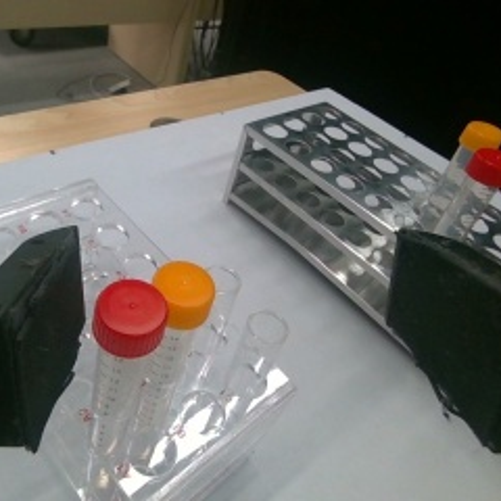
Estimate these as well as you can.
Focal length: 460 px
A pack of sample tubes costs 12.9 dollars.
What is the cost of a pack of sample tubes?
12.9 dollars
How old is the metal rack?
The photo can't tell me that.
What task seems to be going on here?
A gripper seems to be handling or sorting capped tubes in racks.
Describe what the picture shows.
Two dark gripper fingers are seen above a pale surface holding a clear plastic rack and a shiny metal rack, each with tubes that have red and orange caps.
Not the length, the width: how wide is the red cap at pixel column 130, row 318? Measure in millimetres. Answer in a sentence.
A grasp on the red cap at pixel column 130, row 318 requires a jaw opening of about 20 millimeters.
